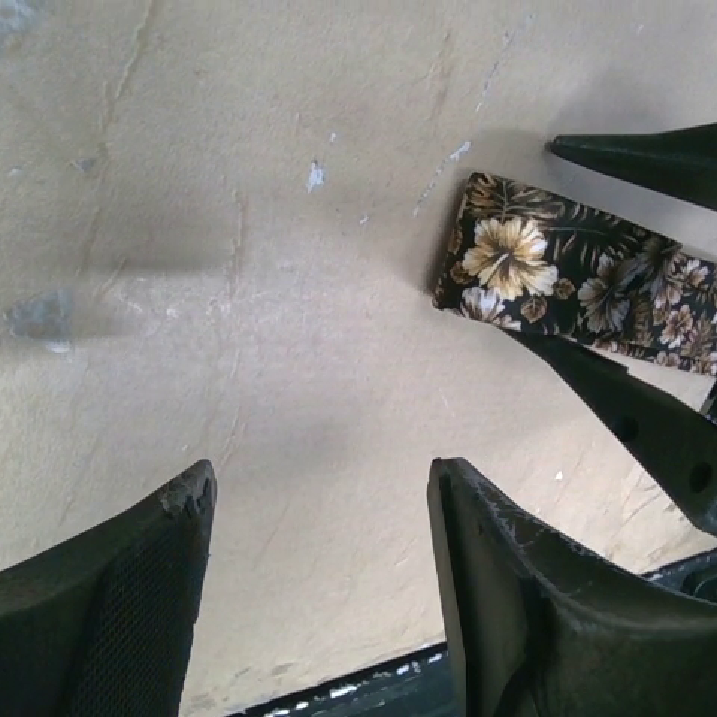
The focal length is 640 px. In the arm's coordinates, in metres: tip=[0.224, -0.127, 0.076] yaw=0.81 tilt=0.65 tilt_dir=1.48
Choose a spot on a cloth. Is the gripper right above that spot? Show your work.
Cloth: pixel (554, 269)
Spot straight below the gripper: (230, 363)
Error right in the picture: about 0.092 m
Error up in the picture: about 0.028 m
Picture right, in the arm's axes = (cos(yaw), sin(yaw)) = (cos(0.81), sin(0.81)) = (0.689, 0.724)
Picture up, in the arm's axes = (-sin(yaw), cos(yaw)) = (-0.724, 0.689)
Move = error right * picture right + error up * picture up = 0.092 * (0.689, 0.724) + 0.028 * (-0.724, 0.689) = (0.043, 0.086) m
New position = tip + move = (0.224, -0.127) + (0.043, 0.086) = (0.267, -0.041) m
Distance to move = sqrt(0.043^2 + 0.086^2) = 0.096 m
Lined up (within 0.02 m)? 0.096 >= 0.02, so no
